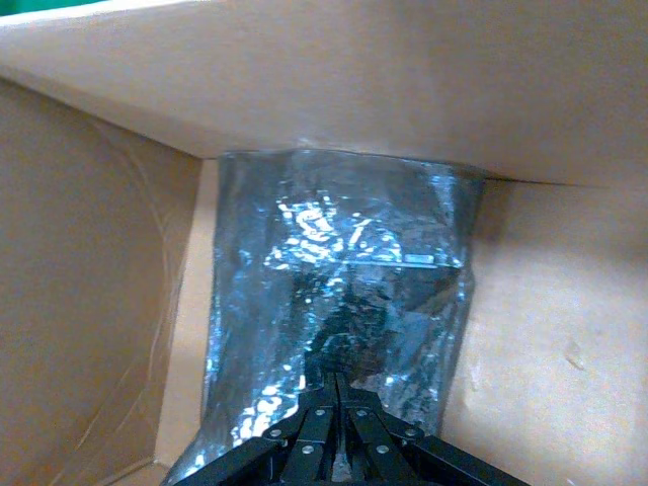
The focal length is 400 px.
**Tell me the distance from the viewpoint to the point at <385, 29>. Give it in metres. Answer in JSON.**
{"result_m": 0.100}

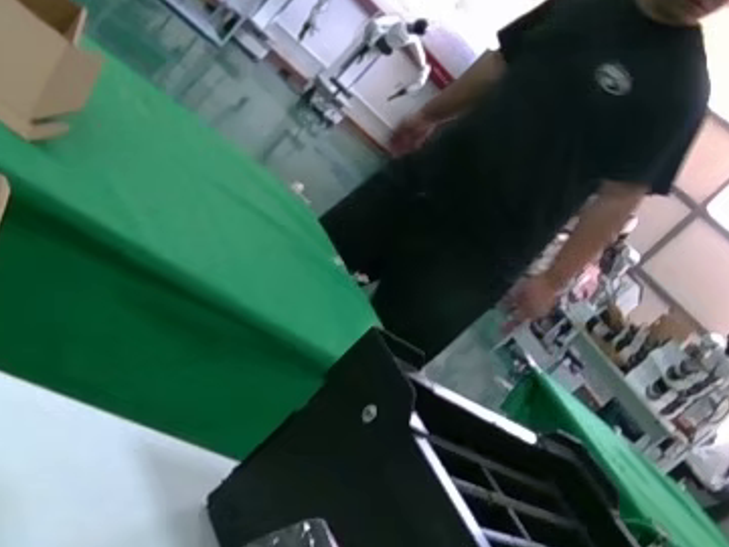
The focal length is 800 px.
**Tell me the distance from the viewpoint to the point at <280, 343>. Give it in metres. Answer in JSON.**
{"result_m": 0.955}

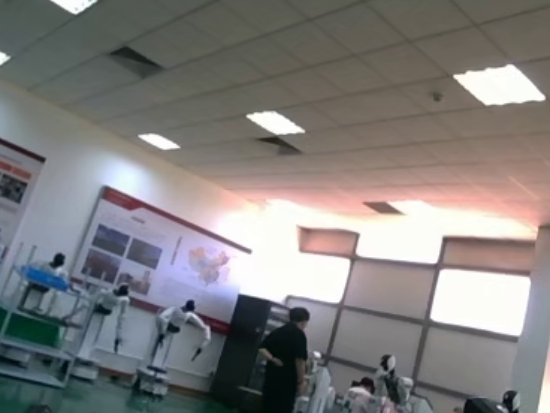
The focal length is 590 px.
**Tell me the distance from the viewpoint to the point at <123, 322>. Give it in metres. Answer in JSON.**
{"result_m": 8.633}

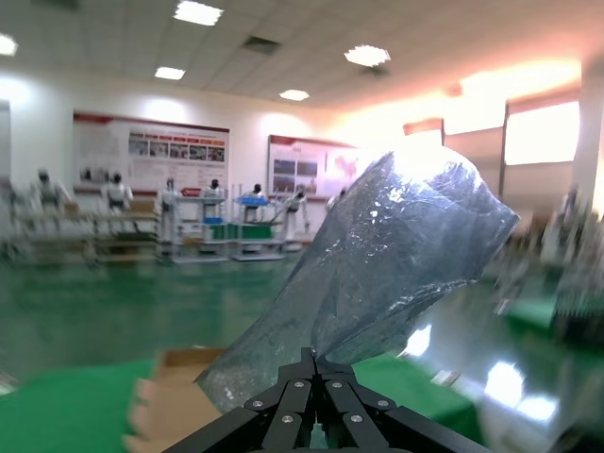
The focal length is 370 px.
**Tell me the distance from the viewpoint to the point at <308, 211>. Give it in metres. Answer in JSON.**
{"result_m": 9.398}

